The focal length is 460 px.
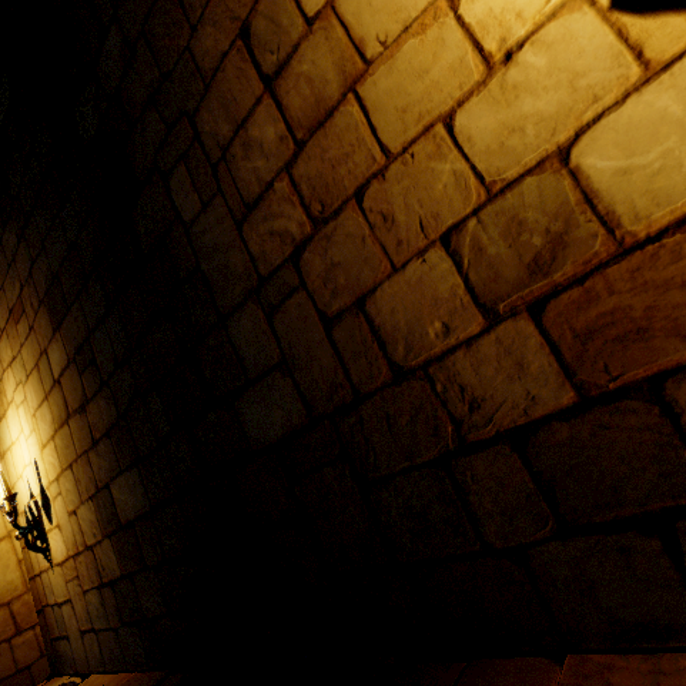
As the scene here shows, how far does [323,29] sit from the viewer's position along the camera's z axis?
64.7 inches

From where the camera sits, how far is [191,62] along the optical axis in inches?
86.6

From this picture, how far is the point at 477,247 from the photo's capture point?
1424mm

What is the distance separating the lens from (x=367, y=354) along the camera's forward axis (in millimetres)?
1786

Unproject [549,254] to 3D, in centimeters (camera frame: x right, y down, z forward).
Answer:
(60, -26, 129)

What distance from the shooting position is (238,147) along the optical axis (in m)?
2.06

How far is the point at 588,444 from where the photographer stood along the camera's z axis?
1333 millimetres

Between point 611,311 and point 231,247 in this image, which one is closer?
point 611,311

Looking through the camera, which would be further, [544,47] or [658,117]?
[544,47]

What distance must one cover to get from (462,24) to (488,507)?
1551mm

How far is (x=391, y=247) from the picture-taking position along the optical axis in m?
1.62

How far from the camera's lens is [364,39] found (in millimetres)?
1538

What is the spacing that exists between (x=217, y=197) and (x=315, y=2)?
984mm

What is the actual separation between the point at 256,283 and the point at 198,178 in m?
0.68

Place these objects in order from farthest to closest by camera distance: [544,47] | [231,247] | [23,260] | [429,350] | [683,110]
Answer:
[23,260] > [231,247] > [429,350] > [544,47] > [683,110]

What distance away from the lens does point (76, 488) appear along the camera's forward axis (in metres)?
4.01

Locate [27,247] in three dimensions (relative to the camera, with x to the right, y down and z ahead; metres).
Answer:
(-2.78, -0.86, 4.01)

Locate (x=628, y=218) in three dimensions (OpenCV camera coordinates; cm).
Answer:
(75, -33, 115)

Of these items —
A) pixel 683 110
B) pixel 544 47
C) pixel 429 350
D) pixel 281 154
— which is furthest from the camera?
pixel 281 154

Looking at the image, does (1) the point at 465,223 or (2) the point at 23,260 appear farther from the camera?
(2) the point at 23,260

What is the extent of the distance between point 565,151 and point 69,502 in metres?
4.63

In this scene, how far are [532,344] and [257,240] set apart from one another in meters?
1.29

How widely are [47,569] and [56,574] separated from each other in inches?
9.2
